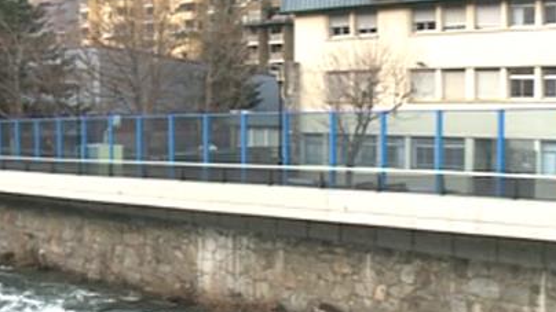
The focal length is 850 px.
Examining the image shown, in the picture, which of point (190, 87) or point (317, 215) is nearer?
point (317, 215)

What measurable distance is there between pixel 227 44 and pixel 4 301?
19331mm

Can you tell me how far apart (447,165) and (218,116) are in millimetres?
5542

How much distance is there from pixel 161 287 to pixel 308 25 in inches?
691

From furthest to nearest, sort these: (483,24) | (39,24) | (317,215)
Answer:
1. (39,24)
2. (483,24)
3. (317,215)

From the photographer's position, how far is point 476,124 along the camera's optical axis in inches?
536

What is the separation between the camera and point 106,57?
106 ft

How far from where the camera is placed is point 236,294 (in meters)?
16.0

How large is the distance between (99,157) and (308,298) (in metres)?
7.18

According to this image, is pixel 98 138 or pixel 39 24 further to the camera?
pixel 39 24

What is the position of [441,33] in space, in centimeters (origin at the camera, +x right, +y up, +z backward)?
(561, 421, -2987)

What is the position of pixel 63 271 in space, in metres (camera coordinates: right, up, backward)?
(-5.11, -2.76, -20.00)

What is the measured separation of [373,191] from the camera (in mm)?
13913

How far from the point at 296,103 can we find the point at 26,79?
1080 cm

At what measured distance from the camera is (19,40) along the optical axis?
3356cm

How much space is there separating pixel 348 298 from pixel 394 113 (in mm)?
3285

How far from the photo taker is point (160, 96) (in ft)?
99.3

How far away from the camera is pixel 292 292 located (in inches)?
602

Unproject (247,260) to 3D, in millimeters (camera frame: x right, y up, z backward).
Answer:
(-586, -1973, -15961)

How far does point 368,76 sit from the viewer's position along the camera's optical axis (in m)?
28.1

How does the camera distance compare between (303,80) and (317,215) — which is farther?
(303,80)

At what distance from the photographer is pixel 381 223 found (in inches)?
536

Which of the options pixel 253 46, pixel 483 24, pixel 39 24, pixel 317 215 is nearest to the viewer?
pixel 317 215
